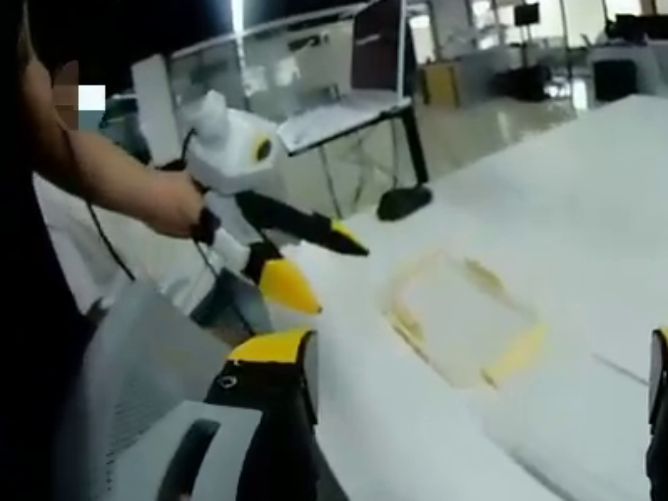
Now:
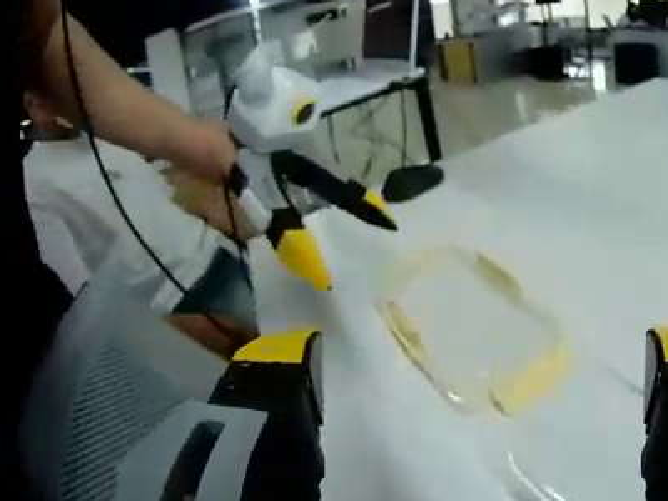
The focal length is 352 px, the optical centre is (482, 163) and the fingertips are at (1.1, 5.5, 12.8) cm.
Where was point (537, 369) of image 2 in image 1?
[522, 351]
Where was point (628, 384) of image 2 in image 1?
[609, 364]
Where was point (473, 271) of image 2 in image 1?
[463, 274]
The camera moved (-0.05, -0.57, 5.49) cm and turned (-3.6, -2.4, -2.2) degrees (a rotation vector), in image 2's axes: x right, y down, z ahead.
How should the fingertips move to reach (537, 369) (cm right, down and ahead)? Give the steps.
Match in image 1: (522, 351)
Lens distortion: too large to triangulate
Estimated depth ≈ 22.2 cm
Right of the camera ≈ 4.0 cm
Down from the camera ≈ 15.0 cm
Offset = (right, down, depth) − fingertips = (4.0, 15.0, 22.2) − (1.1, 5.5, 12.8) = (2.9, 9.5, 9.4) cm
Would the fingertips close on that exact spot? no
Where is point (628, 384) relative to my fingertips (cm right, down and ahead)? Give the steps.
Match in image 1: (609, 364)
Lens distortion: too large to triangulate
Estimated depth ≈ 19.4 cm
Right of the camera ≈ 10.2 cm
Down from the camera ≈ 15.4 cm
Offset = (right, down, depth) − fingertips = (10.2, 15.4, 19.4) − (1.1, 5.5, 12.8) = (9.1, 9.9, 6.6) cm
Would the fingertips close on that exact spot? no
